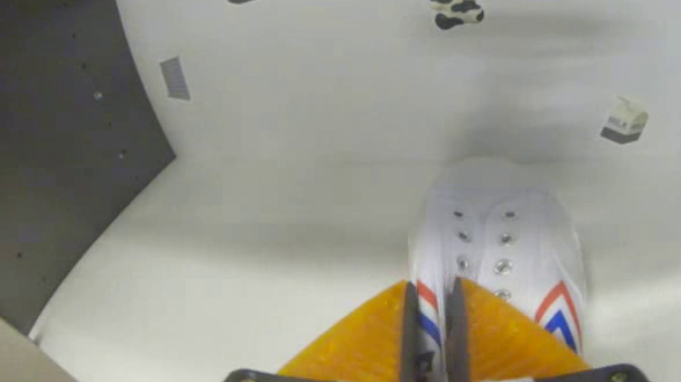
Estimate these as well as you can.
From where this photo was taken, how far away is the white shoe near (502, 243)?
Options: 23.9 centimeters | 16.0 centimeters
16.0 centimeters
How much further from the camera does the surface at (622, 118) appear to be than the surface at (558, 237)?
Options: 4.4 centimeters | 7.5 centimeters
4.4 centimeters
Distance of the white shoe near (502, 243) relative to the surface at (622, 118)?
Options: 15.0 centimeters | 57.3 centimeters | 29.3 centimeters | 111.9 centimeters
15.0 centimeters
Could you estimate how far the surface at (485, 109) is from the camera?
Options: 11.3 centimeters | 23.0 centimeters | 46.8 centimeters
23.0 centimeters
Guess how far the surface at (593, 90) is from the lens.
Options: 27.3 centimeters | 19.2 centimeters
19.2 centimeters
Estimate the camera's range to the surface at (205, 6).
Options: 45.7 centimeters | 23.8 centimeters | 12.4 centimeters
23.8 centimeters
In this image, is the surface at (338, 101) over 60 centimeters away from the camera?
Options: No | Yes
No
